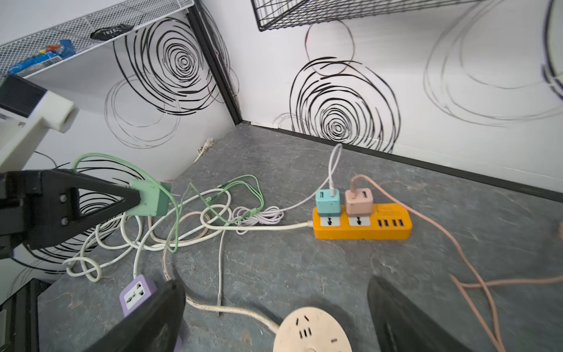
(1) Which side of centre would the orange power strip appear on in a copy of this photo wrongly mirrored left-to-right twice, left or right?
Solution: right
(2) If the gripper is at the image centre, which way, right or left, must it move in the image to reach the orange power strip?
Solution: right
